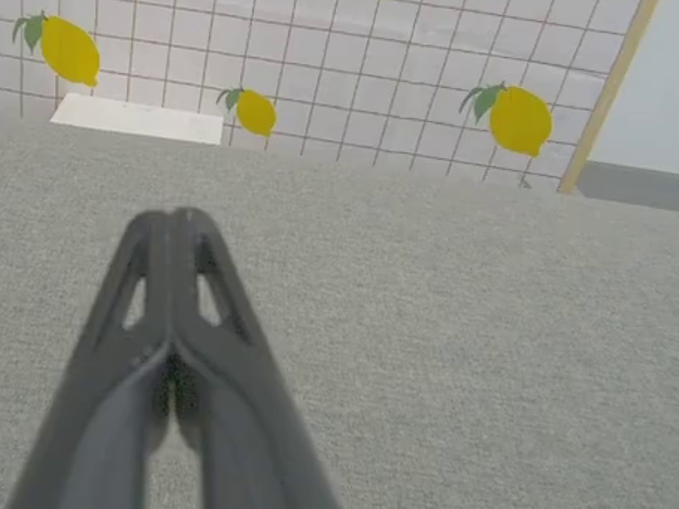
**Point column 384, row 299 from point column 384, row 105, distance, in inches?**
26.2 in

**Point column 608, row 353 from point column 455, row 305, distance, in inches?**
2.5 in

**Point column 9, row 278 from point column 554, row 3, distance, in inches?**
31.4 in

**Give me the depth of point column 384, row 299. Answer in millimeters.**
350 mm

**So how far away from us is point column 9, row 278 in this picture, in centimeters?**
29.7 cm

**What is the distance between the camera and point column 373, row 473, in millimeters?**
268 mm

